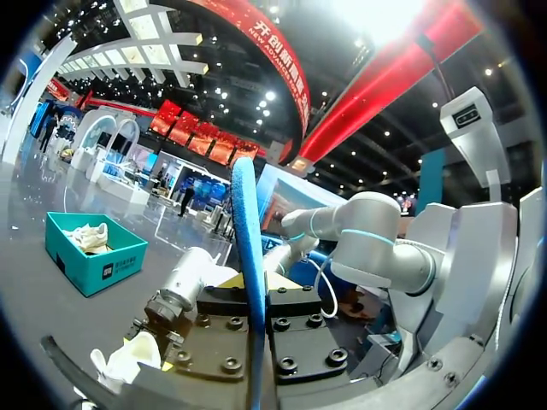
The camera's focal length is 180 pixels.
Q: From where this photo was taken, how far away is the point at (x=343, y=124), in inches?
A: 172.7
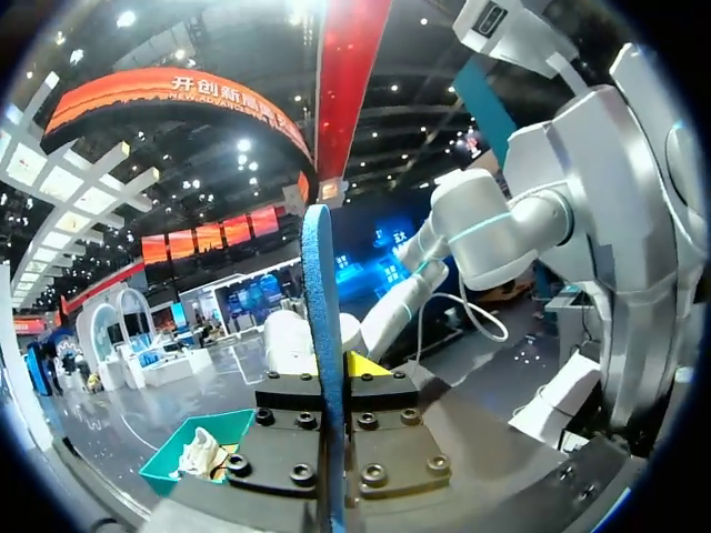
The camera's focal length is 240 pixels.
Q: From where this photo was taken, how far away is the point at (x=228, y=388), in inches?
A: 122.5
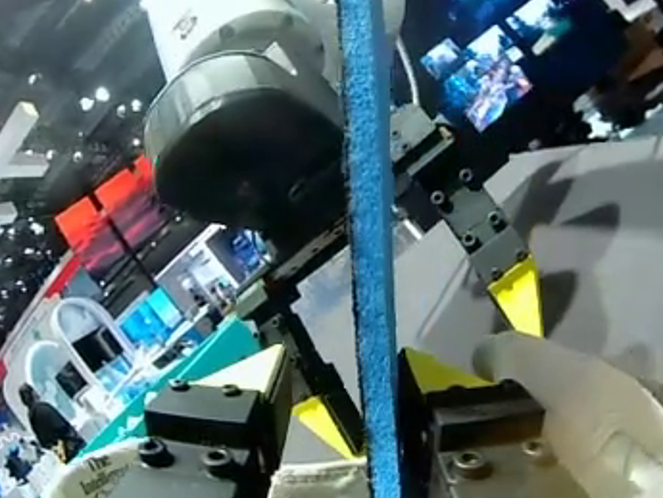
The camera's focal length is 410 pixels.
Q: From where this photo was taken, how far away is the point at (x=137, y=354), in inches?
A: 211.5
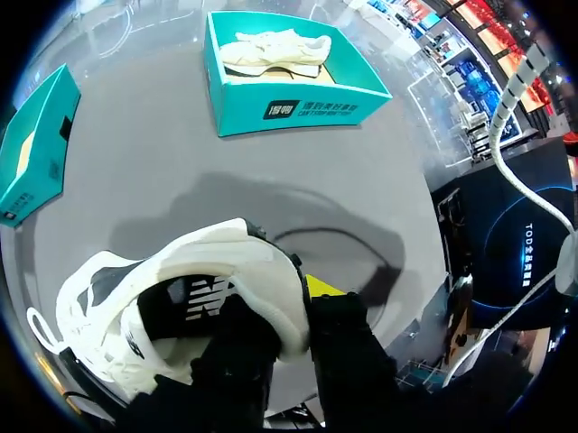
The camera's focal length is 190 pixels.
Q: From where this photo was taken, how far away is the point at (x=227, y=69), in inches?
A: 13.5
